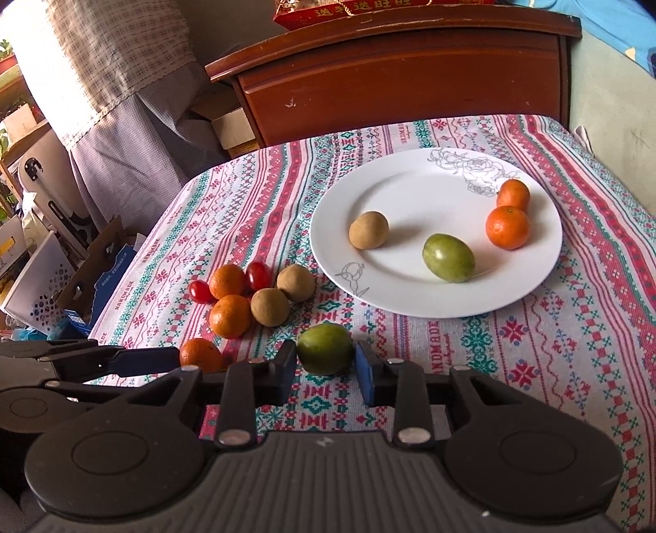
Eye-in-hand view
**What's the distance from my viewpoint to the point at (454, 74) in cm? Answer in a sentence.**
Its depth is about 28.9 centimeters.

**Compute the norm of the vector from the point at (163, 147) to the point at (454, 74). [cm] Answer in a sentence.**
It comes to 51.4 centimeters.

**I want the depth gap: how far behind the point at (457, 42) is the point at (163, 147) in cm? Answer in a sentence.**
My estimate is 24.2 centimeters.

